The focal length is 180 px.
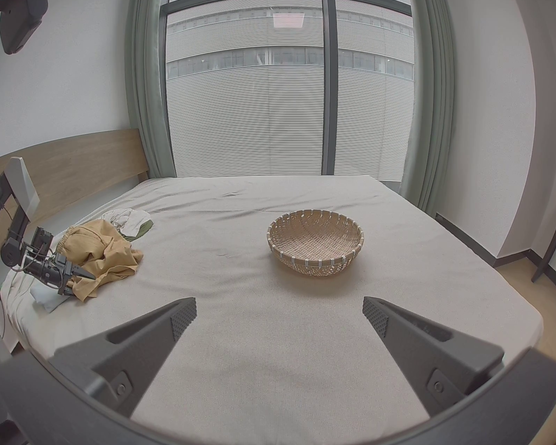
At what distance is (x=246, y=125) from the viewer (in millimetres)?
1361

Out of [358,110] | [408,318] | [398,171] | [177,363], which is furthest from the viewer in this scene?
[398,171]

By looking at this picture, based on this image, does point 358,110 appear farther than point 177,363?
Yes

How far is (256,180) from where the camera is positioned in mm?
1279

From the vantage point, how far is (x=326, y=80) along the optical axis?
44.66 inches

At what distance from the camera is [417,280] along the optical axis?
397 mm

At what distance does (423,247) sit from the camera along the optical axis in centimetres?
51.9

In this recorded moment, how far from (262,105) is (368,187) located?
3.397 ft

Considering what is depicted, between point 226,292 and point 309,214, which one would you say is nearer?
point 226,292

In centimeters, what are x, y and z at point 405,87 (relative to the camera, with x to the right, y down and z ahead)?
(106.9, -110.0, 105.9)

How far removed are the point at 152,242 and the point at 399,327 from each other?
0.748 m

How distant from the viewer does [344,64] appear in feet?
3.426

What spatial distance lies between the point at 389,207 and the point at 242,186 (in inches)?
34.41

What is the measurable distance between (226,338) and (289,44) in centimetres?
180.0

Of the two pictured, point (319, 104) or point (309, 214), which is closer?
point (309, 214)

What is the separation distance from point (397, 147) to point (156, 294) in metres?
1.815

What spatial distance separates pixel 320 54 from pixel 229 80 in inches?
30.61

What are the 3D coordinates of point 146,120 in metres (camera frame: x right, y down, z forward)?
(-1.099, -0.828, 1.160)

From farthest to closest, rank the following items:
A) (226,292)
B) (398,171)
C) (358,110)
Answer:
(398,171) > (358,110) > (226,292)

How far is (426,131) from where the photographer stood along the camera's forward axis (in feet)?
3.594

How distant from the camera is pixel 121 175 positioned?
3.561 ft

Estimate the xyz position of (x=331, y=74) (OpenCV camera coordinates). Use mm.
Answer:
(398, -1087, 1059)

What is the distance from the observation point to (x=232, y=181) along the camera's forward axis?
1287mm
